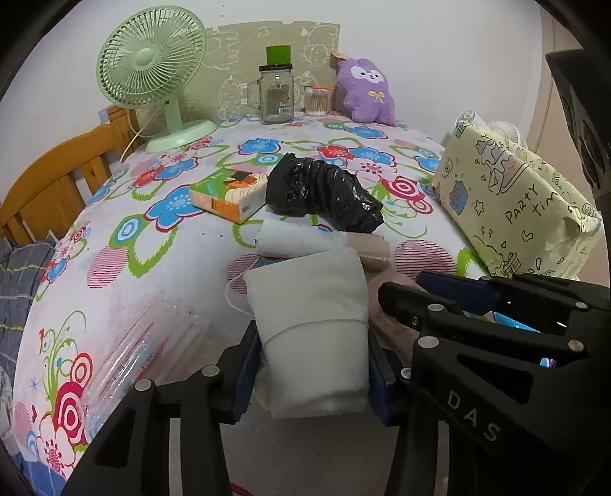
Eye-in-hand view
the white cloth at (308, 303) aperture needed	4.5 cm
farther one between the purple plush toy and the white cloth at (308, 303)	The purple plush toy
